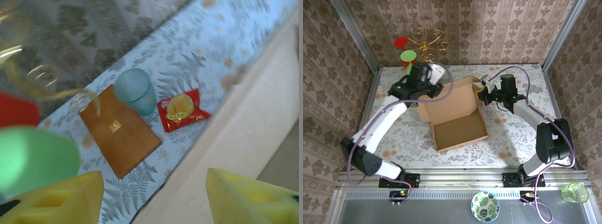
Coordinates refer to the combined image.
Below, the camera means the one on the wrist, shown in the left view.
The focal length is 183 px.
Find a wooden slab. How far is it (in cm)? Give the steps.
Pixel: (119, 135)
Endpoints: (99, 146), (137, 113)
Size in pixels = sqrt((137 - 99)^2 + (146 - 113)^2) = 50 px
Actual size ≈ 11.7 cm
Distance from the camera = focal length * actual size / size in pixels = 183 * 11.7 / 50 = 42.8 cm
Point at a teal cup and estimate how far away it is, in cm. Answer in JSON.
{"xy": [135, 91], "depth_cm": 35.1}
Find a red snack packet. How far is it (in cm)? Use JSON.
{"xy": [182, 109], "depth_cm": 38.4}
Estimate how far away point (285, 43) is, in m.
0.172
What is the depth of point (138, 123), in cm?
41.5
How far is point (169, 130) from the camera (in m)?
0.387
